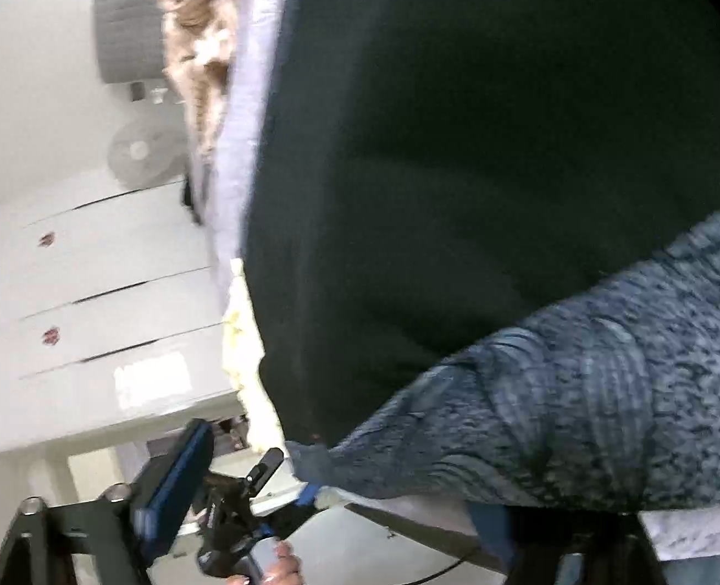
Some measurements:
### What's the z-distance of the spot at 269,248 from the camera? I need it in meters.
approx. 0.32 metres

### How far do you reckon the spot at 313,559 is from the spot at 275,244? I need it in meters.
approx. 2.08 metres

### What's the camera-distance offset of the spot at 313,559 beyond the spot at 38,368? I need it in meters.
approx. 0.34 metres

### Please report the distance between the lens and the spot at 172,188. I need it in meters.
approx. 2.01 metres

